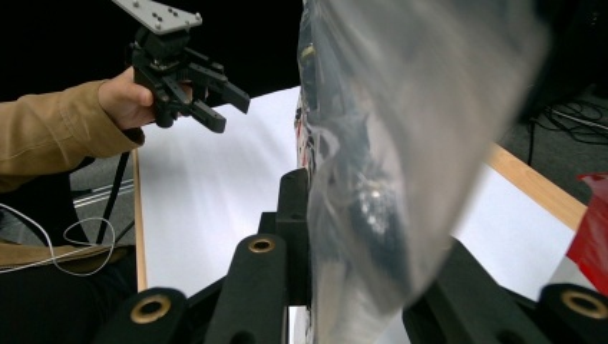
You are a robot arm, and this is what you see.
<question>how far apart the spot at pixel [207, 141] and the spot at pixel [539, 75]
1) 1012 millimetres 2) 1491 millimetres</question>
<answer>2) 1491 millimetres</answer>
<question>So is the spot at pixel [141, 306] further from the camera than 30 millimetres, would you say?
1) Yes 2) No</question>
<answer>1) Yes</answer>
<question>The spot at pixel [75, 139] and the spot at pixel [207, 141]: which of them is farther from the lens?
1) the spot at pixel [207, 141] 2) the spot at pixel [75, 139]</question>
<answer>1) the spot at pixel [207, 141]</answer>
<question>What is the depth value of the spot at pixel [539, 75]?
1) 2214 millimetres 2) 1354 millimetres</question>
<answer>2) 1354 millimetres</answer>
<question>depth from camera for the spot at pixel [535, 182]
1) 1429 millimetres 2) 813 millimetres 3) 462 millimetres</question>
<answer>3) 462 millimetres</answer>
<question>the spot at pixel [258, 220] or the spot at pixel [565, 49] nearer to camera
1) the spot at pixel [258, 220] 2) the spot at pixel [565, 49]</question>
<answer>1) the spot at pixel [258, 220]</answer>
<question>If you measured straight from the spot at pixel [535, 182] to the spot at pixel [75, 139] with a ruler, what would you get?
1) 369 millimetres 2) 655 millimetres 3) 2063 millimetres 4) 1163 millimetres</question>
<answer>2) 655 millimetres</answer>
